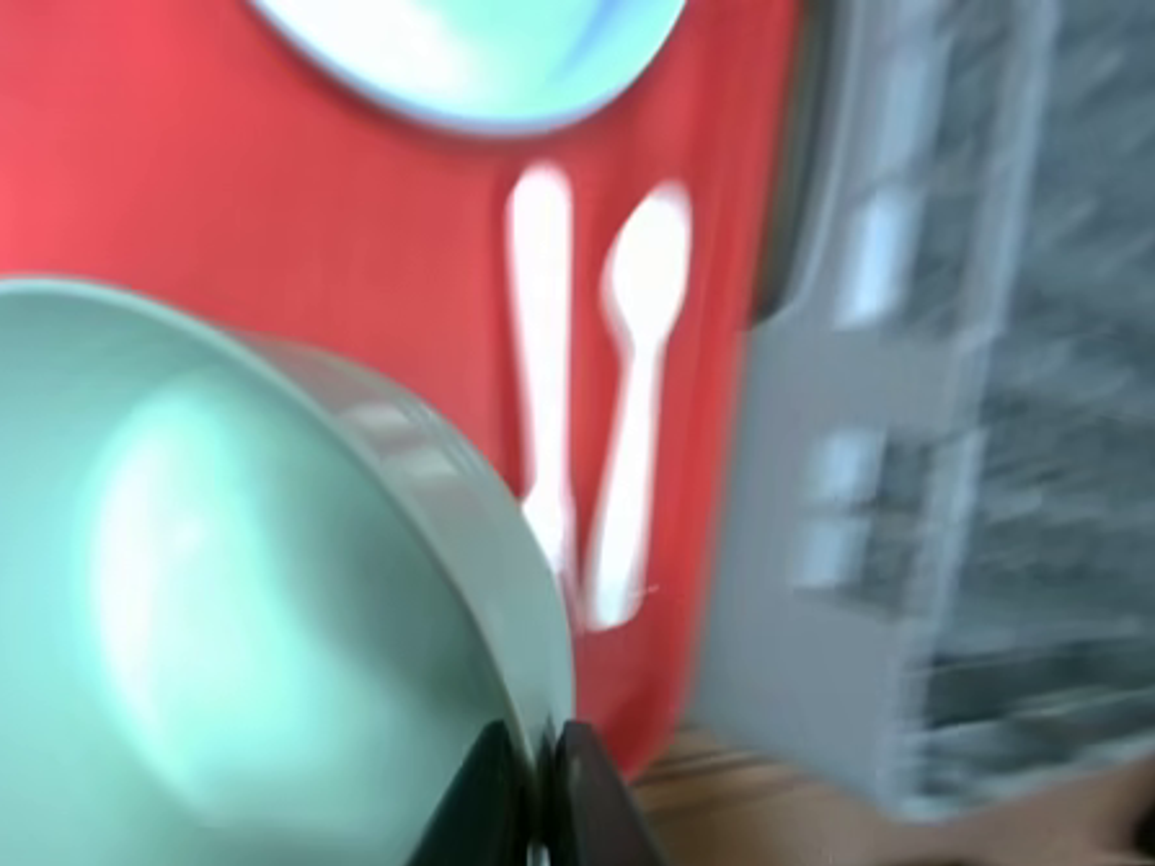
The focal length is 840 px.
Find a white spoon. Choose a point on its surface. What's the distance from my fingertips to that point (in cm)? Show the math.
Where the fingertips would meet: pixel (536, 765), depth ~ 9.5 cm
White spoon: pixel (644, 283), depth ~ 30.2 cm
Forward = object depth - fingertip depth = 30.2 - 9.5 = 20.7 cm
Right of the fingertips ~ 3.7 cm
Down from the fingertips ~ -10.0 cm
Distance = sqrt(forward**2 + right**2 + down**2) = sqrt(20.7**2 + 3.7**2 + (-10.0)**2) = 23.3 cm
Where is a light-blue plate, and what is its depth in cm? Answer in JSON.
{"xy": [479, 65], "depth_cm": 25.8}
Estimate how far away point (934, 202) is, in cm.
28.6
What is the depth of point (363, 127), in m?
0.24
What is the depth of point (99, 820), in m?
0.13
